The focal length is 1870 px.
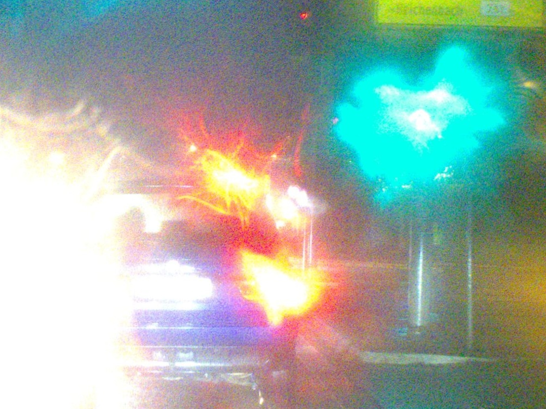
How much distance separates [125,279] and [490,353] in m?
7.06

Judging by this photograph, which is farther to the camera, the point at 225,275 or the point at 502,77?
the point at 502,77

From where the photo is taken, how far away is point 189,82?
490 inches

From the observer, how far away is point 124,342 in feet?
40.7

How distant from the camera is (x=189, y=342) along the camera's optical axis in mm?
12411

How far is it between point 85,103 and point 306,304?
199 cm

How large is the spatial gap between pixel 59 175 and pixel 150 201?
0.63 m

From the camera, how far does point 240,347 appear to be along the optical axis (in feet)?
40.7

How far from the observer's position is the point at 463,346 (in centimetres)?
1876

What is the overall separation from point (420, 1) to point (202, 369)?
11.3 metres

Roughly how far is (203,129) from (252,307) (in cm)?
123

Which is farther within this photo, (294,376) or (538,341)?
(538,341)

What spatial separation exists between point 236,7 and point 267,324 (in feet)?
36.8

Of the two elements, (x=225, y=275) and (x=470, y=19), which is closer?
(x=225, y=275)

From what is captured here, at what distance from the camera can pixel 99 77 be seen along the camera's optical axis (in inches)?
489

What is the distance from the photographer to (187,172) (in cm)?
1253

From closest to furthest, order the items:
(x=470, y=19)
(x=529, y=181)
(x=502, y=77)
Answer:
(x=502, y=77) < (x=470, y=19) < (x=529, y=181)

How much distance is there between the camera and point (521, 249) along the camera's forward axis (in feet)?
189

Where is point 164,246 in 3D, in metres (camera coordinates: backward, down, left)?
(-12.44, 0.28, 0.73)

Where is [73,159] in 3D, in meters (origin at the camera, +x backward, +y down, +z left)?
(-12.50, -0.30, 1.34)

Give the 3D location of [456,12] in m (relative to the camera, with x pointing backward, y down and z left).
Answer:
(-22.94, -2.32, -2.23)

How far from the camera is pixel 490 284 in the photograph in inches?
769

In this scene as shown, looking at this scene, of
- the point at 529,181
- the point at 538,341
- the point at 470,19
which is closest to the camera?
the point at 538,341
